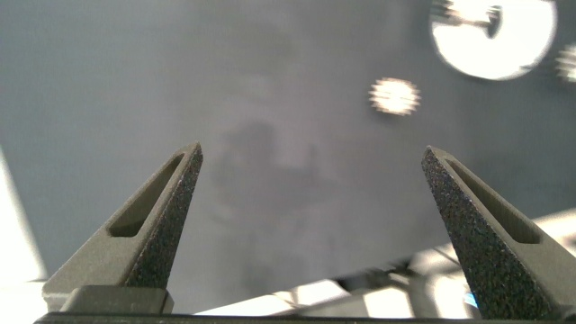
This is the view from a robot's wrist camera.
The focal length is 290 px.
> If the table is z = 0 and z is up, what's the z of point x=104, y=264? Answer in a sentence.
Point x=104, y=264 is 11.9 inches above the table.
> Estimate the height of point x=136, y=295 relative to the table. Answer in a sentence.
Relative to the table, the height of point x=136, y=295 is 12.2 inches.
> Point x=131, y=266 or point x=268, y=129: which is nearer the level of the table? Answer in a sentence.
The one that's lower is point x=268, y=129.
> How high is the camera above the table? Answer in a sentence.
The lens's height over the table is 14.6 inches.
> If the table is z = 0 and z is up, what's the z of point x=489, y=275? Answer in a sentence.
Measured up from the table, point x=489, y=275 is at 11.9 inches.
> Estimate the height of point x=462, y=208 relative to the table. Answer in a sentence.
Relative to the table, the height of point x=462, y=208 is 11.2 inches.
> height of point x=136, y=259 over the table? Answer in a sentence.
Point x=136, y=259 is 11.9 inches above the table.
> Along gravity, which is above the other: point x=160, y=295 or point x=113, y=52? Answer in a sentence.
Of point x=160, y=295 and point x=113, y=52, point x=160, y=295 is higher.
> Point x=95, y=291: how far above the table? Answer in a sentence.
Measured up from the table, point x=95, y=291 is at 12.2 inches.
